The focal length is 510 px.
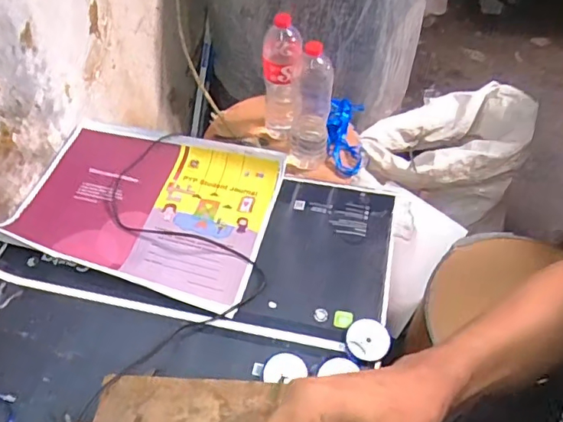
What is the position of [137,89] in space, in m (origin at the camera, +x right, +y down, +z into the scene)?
(-0.347, -0.292, 1.234)

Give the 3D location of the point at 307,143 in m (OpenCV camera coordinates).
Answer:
(0.062, -0.159, 1.202)

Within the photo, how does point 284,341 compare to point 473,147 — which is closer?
point 284,341

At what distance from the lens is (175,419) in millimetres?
572

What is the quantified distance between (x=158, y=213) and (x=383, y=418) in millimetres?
653

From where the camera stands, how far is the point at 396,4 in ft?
3.970

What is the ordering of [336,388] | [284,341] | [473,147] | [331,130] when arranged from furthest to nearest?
[473,147], [331,130], [284,341], [336,388]

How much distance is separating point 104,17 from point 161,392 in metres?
0.776

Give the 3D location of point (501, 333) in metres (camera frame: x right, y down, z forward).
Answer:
(0.150, 0.084, 0.350)

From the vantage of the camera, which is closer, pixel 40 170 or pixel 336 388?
pixel 336 388

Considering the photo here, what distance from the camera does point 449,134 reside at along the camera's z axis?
156.2cm

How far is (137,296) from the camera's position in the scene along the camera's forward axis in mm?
774

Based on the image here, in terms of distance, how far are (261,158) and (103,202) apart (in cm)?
27.9

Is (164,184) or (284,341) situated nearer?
(284,341)

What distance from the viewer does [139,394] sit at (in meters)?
0.588

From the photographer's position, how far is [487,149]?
1.302m

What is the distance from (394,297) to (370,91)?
1.845ft

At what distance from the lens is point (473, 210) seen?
147.1 centimetres

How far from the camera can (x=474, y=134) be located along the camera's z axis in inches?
58.01

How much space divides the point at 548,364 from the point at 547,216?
1774 mm

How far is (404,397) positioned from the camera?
0.283m

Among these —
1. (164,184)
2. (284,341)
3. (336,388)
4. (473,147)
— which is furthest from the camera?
(473,147)

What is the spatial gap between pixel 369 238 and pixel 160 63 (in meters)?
0.806
